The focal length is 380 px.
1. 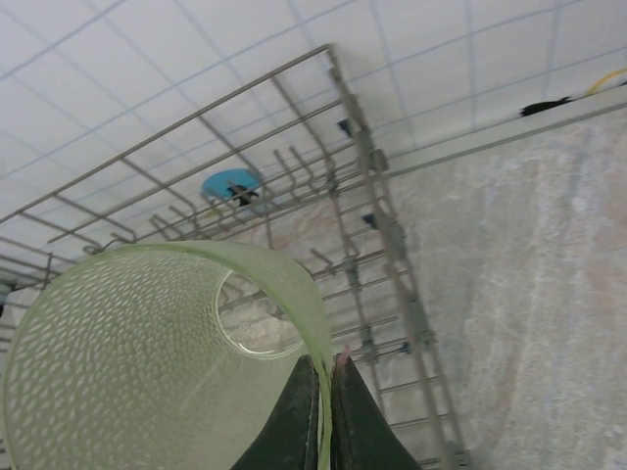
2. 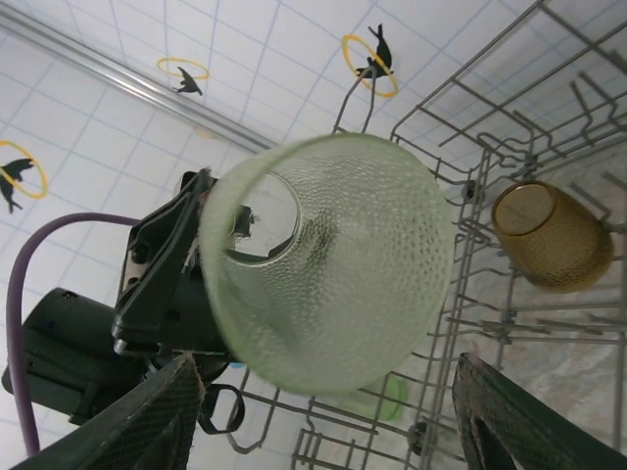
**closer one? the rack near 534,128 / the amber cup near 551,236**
The amber cup sits closer.

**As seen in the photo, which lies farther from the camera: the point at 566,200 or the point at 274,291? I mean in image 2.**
Probably the point at 566,200.

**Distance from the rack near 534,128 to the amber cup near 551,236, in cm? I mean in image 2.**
Best guess: 25.1 centimetres.

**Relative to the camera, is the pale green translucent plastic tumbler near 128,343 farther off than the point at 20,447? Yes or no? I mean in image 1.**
yes

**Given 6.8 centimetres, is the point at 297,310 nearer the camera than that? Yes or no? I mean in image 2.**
no

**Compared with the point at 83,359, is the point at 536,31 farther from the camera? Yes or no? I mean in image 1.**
yes

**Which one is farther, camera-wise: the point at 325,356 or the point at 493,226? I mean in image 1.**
The point at 493,226 is farther.

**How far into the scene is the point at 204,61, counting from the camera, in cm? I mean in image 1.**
I'd say 35.5 centimetres.

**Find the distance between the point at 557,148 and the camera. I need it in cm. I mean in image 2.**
About 45.3 centimetres.

